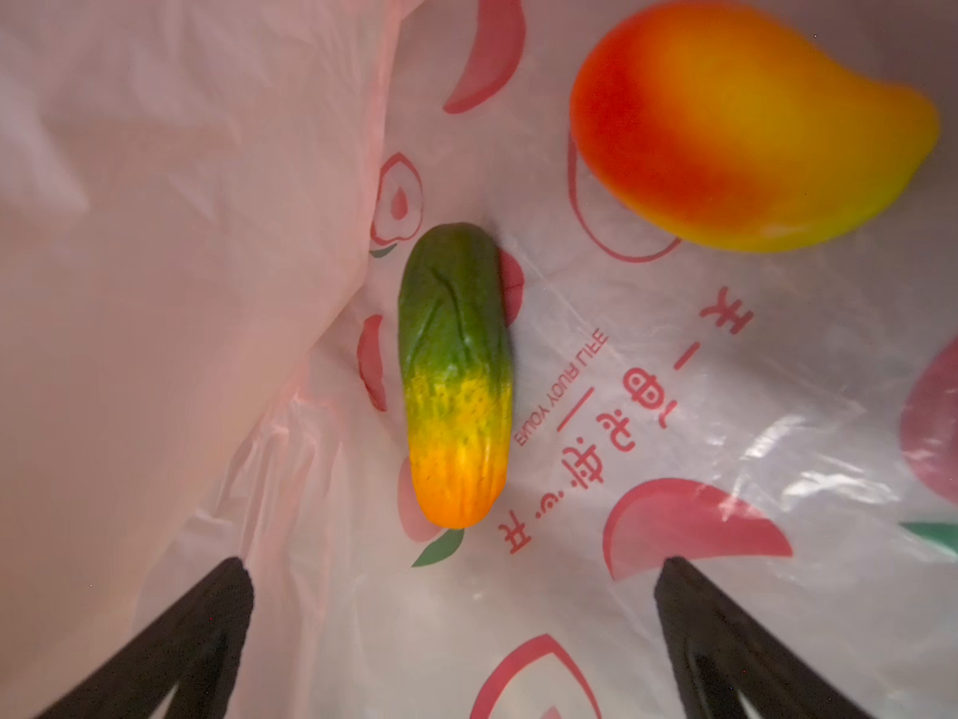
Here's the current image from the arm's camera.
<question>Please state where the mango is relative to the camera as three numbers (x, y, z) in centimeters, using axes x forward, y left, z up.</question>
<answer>[10.9, -7.9, 5.6]</answer>
